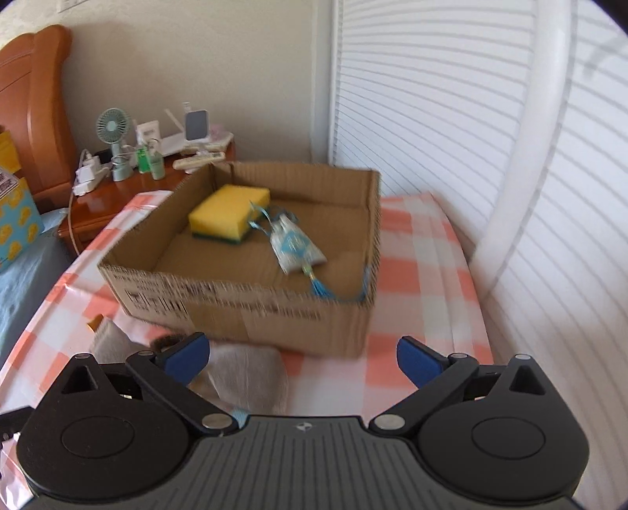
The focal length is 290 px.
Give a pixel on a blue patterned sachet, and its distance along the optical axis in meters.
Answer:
(294, 247), 0.295 meters

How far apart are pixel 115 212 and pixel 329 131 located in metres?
0.720

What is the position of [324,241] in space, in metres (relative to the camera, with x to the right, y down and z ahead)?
(0.023, -0.032, 0.344)

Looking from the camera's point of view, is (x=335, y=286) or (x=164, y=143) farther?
(x=164, y=143)

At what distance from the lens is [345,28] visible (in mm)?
612

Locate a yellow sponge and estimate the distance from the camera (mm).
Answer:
(228, 214), 329 mm

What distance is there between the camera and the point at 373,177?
36.9 centimetres

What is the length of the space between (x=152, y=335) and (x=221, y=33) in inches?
34.26

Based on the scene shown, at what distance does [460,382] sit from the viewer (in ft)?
0.246

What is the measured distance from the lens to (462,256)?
13.73 inches

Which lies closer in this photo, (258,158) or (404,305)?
(404,305)

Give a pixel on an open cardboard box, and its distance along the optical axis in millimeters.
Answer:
(243, 310), 215 millimeters

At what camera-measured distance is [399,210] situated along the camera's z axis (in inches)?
16.45

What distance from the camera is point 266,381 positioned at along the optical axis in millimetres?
215

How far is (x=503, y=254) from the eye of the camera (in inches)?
11.22

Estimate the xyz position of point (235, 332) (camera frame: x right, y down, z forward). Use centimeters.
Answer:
(-5.9, 5.3, 23.8)

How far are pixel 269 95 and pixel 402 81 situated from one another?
512mm

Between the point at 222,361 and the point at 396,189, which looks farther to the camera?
the point at 396,189

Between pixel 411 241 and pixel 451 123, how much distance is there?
8.09 inches

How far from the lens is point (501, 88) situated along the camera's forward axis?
9.78 inches
